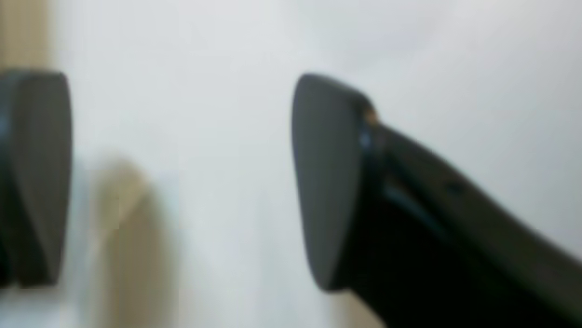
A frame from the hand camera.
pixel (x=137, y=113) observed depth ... 5.6 inches
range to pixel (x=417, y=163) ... 3.4 inches
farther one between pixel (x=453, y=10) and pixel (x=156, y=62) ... Pixel (x=453, y=10)
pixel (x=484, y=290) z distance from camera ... 2.7 inches
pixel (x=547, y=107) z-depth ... 8.3 inches
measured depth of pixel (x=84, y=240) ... 5.6 inches
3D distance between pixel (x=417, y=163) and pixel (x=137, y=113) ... 3.4 inches
